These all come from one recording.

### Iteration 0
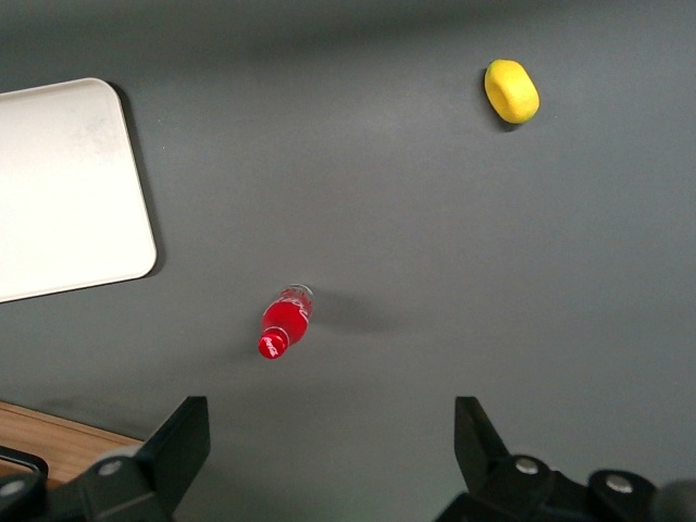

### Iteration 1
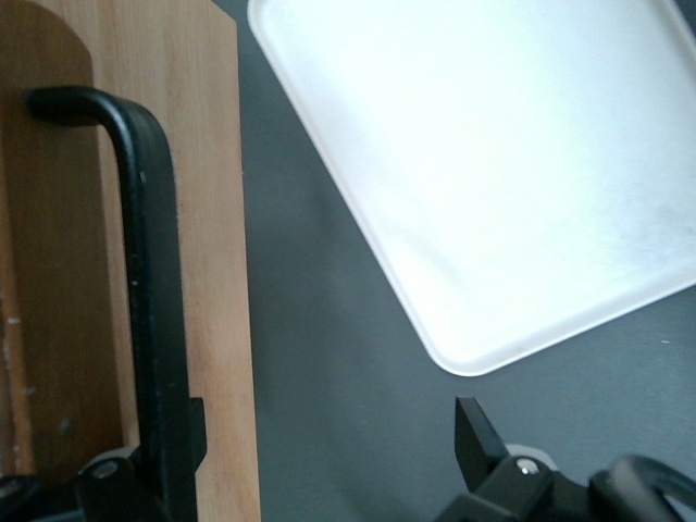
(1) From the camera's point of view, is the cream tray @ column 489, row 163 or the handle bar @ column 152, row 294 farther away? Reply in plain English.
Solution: Looking at the handle bar @ column 152, row 294 and the cream tray @ column 489, row 163, the one further back is the cream tray.
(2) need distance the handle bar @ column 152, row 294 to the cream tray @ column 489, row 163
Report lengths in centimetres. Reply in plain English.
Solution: From the handle bar @ column 152, row 294 to the cream tray @ column 489, row 163 it is 30.1 cm.
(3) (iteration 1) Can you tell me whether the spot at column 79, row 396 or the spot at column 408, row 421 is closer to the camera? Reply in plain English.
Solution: Checking the spot at column 79, row 396 against the spot at column 408, row 421, the one with less depth is the spot at column 79, row 396.
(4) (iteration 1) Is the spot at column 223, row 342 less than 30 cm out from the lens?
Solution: Yes
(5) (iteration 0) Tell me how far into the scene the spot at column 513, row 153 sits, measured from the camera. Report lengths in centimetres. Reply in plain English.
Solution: The spot at column 513, row 153 lies at roughly 57.9 cm from the camera.
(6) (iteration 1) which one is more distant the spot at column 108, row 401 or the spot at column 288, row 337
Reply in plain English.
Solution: Checking the spot at column 108, row 401 against the spot at column 288, row 337, the farther from the camera turns out to be the spot at column 288, row 337.
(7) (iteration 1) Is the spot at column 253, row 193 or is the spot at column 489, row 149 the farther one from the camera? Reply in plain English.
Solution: Of the two, the spot at column 253, row 193 and the spot at column 489, row 149, the farther is the spot at column 253, row 193.
